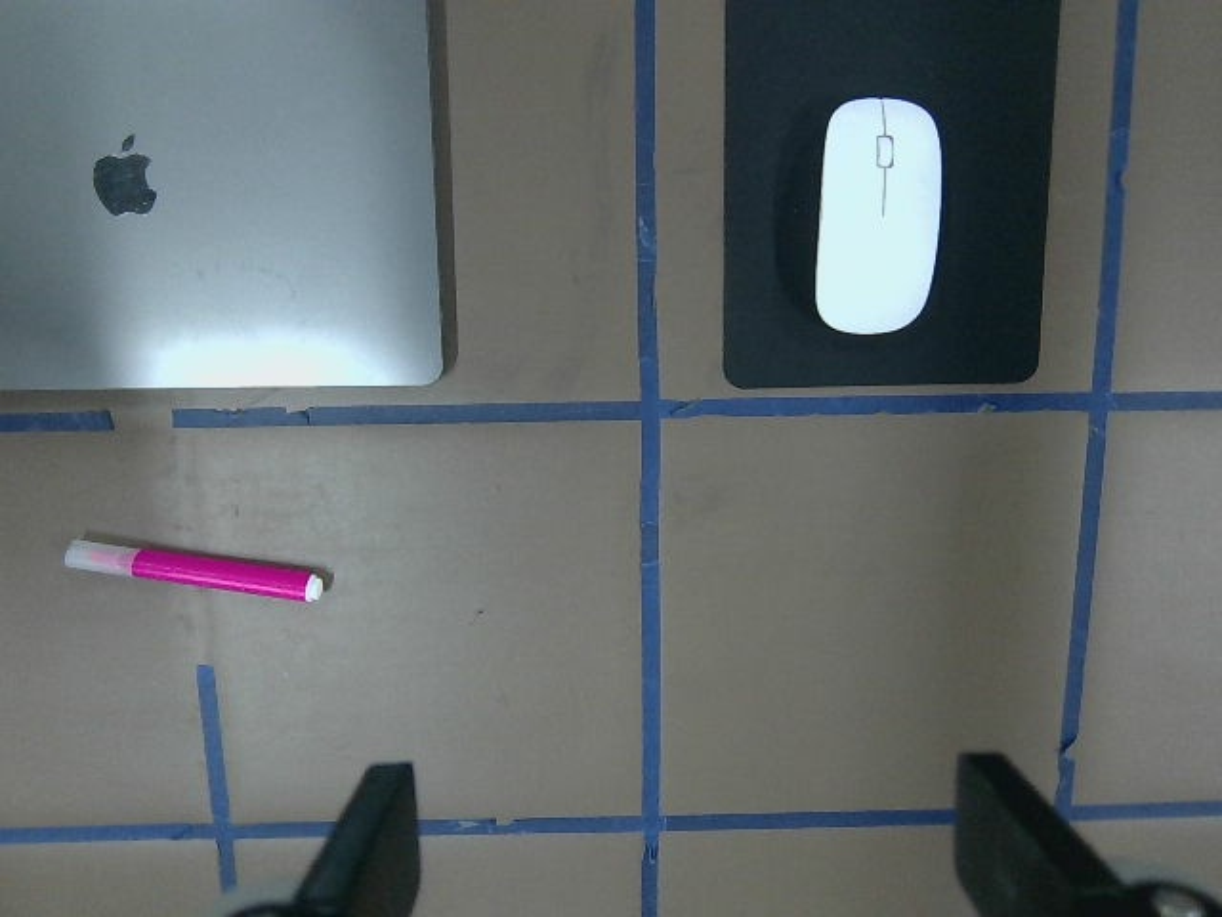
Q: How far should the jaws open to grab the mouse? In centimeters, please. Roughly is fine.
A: roughly 6 centimetres
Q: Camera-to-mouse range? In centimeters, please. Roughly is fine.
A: roughly 42 centimetres
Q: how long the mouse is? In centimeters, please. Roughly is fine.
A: roughly 11 centimetres
